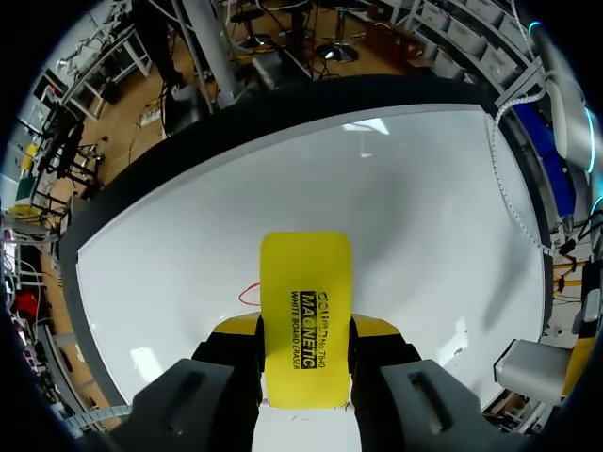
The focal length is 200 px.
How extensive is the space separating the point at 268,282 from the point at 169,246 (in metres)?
0.158

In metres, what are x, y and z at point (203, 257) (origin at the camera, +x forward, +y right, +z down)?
(0.182, -0.104, 0.028)

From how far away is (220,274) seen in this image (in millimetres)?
180

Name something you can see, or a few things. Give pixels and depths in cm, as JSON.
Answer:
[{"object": "eraser", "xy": [303, 305], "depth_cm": 9.6}]

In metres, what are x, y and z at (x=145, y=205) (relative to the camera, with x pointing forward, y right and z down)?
(0.190, -0.204, -0.031)

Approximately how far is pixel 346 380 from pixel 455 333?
0.185 m

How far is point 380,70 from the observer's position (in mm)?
1042

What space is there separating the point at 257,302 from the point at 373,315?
0.113m

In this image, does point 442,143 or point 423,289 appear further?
point 442,143

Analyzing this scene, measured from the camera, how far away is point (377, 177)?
196 millimetres

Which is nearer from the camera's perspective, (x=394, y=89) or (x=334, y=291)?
(x=334, y=291)

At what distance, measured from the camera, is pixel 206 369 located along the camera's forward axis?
0.052 m

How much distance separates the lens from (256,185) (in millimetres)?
193

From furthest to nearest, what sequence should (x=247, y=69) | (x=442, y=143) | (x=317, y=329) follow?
(x=247, y=69) > (x=442, y=143) > (x=317, y=329)

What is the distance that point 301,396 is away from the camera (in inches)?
3.30

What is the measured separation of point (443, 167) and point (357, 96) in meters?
0.145

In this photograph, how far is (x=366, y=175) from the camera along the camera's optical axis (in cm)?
19.6

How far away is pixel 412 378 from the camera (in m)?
0.045
